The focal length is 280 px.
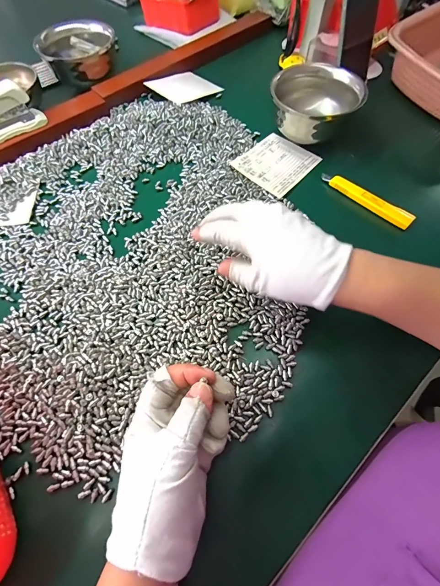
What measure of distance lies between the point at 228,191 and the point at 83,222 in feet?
0.63

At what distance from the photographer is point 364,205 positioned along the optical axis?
14.43 inches

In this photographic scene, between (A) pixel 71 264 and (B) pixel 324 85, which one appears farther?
(B) pixel 324 85

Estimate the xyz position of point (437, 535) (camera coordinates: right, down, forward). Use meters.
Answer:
(0.137, 0.153, 0.177)

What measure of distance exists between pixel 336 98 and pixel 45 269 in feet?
1.51

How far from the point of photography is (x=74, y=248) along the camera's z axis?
34.4 centimetres

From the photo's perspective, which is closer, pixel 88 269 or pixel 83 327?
pixel 83 327

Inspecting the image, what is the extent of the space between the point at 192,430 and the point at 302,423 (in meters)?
0.18

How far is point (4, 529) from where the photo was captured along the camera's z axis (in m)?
0.20

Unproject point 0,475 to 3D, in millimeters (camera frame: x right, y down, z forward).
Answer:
(-182, 151, 233)

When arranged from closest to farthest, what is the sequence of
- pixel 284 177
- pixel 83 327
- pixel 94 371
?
pixel 94 371
pixel 83 327
pixel 284 177

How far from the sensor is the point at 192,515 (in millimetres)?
175

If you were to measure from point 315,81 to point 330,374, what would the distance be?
0.41 meters

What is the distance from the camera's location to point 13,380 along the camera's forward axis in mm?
267

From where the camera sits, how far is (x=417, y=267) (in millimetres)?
250

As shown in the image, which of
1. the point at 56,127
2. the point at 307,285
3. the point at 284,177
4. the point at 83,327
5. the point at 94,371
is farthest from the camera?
the point at 56,127

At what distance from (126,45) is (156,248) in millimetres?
695

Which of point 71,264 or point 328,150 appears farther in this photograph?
point 328,150

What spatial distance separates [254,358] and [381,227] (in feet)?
0.80

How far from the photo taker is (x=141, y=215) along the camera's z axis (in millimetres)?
368

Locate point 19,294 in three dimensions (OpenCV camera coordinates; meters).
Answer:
(-0.226, 0.001, 0.318)

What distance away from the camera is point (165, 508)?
161 mm

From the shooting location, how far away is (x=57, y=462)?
240 mm
